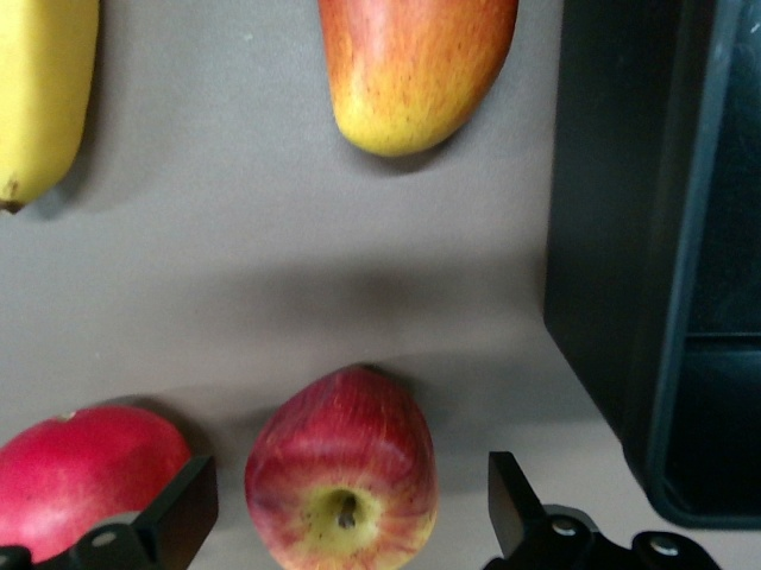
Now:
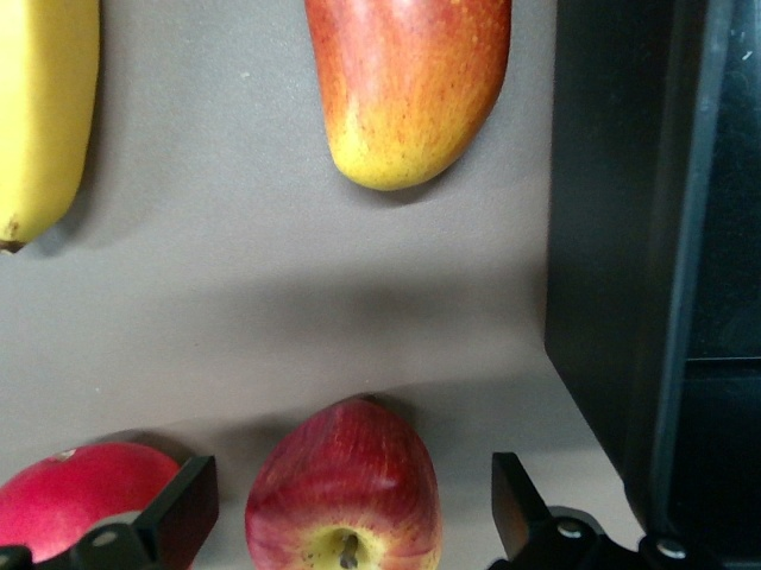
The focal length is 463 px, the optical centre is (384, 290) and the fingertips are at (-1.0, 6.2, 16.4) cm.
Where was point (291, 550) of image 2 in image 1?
[290, 509]
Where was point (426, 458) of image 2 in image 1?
[423, 426]
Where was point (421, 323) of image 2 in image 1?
[421, 295]
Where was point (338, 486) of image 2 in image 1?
[337, 447]
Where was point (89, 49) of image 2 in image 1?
[89, 4]
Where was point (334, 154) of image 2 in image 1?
[338, 118]
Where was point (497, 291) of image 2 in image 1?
[498, 264]
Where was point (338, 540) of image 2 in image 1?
[336, 502]
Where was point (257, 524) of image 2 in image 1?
[256, 483]
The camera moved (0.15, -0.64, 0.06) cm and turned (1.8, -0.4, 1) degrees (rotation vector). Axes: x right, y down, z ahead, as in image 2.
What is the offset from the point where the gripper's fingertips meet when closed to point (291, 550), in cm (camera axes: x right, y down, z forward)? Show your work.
In image 1: (290, 509)
Lens distortion: small
Without the rotation = (290, 509) rotated by (-1.8, 0.4, -1) degrees = (296, 528)
Parallax in y = 528 - 550 = -22 px
Pixels from centre = 528 - 290 = 238 px
Depth = (focal length * move down - pixels from centre * move ahead) / parallax = (463 * (-0.64) - 238 * 0.06) / (-22) = (-296.32 - 14.28) / (-22) = -310.6 / (-22) = 14.1 cm
Right of the camera = (x - centre x) * depth / focal length = (291 - 384) * 14.1 / 463 = -2.8 cm
Down from the camera = (y - centre y) * depth / focal length = (550 - 290) * 14.1 / 463 = 7.9 cm
From the fingertips = (right, down, depth) - fingertips = (-2.8, 7.9, 14.1) - (-1.0, 6.2, 16.4) = (-1.8, 1.7, -2.3) cm
Between the fingers? maybe
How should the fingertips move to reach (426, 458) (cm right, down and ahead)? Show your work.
In image 1: (423, 426)
Lens distortion: small
Without the rotation = (423, 426) rotated by (-1.8, 0.4, -1) degrees = (429, 441)
Parallax in y = 441 - 458 = -17 px
Pixels from centre = 441 - 290 = 151 px
Depth = (focal length * move down - pixels from centre * move ahead) / parallax = (463 * (-0.64) - 151 * 0.06) / (-17) = (-296.32 - 9.06) / (-17) = -305.38 / (-17) = 18.0 cm
Right of the camera = (x - centre x) * depth / focal length = (426 - 384) * 18.0 / 463 = 1.6 cm
Down from the camera = (y - centre y) * depth / focal length = (458 - 290) * 18.0 / 463 = 6.5 cm
From the fingertips = (right, down, depth) - fingertips = (1.6, 6.5, 18.0) - (-1.0, 6.2, 16.4) = (2.6, 0.3, 1.6) cm
Between the fingers? maybe
